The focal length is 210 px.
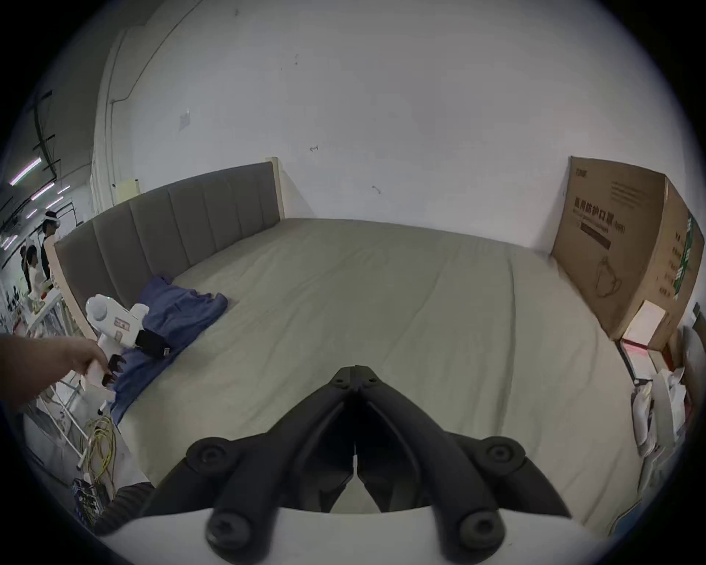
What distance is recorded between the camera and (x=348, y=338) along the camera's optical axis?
0.373m

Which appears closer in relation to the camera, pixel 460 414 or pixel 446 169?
pixel 460 414

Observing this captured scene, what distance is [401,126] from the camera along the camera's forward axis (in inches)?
28.91

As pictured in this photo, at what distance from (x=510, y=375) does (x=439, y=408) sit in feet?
0.492

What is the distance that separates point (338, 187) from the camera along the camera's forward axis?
3.297 ft

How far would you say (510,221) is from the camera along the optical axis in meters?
0.756

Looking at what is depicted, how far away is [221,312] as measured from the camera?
17.26 inches

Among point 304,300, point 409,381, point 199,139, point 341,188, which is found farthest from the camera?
point 199,139

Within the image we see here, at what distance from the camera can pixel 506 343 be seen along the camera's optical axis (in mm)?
328

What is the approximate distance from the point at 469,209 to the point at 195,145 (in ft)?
6.739

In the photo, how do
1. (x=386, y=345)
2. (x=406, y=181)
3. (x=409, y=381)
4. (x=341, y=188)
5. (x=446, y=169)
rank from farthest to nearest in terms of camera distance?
(x=341, y=188) > (x=406, y=181) > (x=446, y=169) > (x=386, y=345) > (x=409, y=381)

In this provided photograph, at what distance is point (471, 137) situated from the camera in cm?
64.7

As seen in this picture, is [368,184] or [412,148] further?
[368,184]

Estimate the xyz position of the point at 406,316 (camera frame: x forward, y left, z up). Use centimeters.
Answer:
(41.9, -11.1, -6.9)

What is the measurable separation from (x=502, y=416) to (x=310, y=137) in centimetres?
125.5

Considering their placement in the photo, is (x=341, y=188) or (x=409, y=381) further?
(x=341, y=188)

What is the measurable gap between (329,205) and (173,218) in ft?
2.522

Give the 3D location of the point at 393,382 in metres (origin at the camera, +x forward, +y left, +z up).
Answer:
(0.293, -0.063, -0.152)

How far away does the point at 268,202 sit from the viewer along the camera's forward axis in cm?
105.0

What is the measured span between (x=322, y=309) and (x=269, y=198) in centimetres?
89.8

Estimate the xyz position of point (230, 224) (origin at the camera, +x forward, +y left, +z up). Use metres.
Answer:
(0.842, 0.572, 0.270)

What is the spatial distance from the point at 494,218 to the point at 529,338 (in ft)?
2.194

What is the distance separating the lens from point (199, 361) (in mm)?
313
